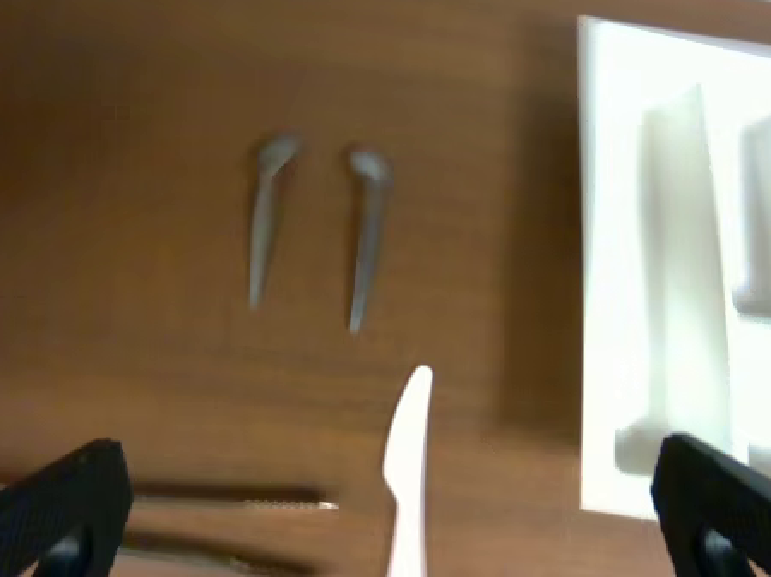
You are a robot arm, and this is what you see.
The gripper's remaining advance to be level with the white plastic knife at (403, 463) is 18.1 cm.
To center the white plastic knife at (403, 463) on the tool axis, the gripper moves 0.5 cm to the right and 18.2 cm down.
